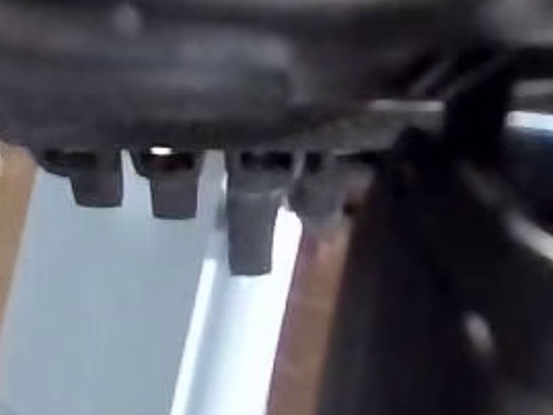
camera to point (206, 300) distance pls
approximately 22.8 centimeters

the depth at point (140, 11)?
approximately 4.7 centimeters

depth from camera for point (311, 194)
approximately 12.8 centimeters

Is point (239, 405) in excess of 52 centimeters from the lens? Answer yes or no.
no

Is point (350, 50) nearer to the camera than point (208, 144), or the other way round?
point (350, 50)

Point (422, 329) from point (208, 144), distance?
approximately 3.4 centimeters

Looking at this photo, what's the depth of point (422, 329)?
approximately 5.6 centimeters

